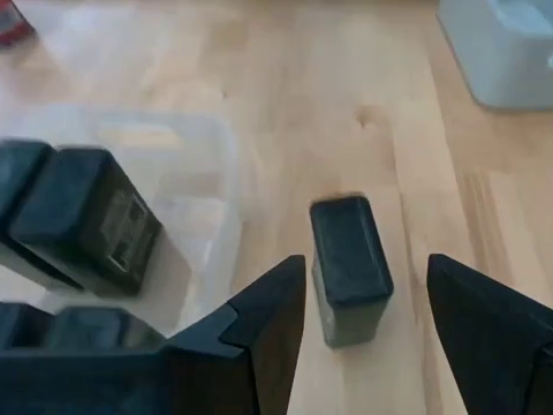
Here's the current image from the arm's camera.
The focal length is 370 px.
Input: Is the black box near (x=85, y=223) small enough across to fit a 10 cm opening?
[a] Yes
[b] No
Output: a
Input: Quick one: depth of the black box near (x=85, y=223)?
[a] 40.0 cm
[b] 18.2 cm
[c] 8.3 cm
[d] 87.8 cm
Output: b
